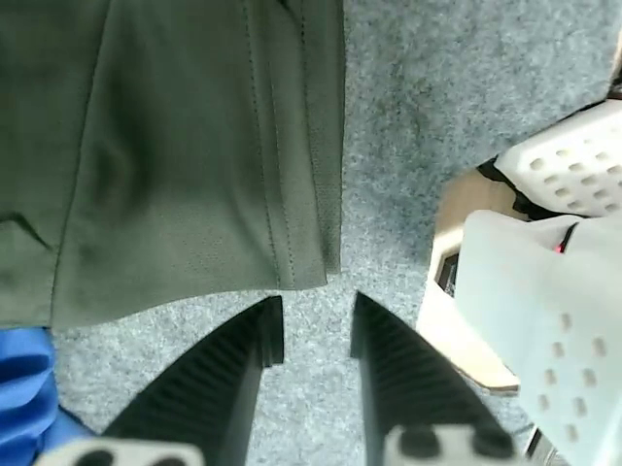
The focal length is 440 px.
**Tell me which of pixel <196, 66> and pixel <412, 401> sits nearer to the lens.**
pixel <412, 401>

**Which sits in front relative to the camera, pixel <615, 80> or pixel <187, 98>?**
pixel <187, 98>

**how far is it pixel <412, 401> to pixel <91, 204>**
0.126 m

**Pixel <475, 60>: more than 0.2 m from the lens or not? Yes or no?**
no

**Is pixel <91, 204> more distant from the camera than 0.3 m? Yes or no?**
no

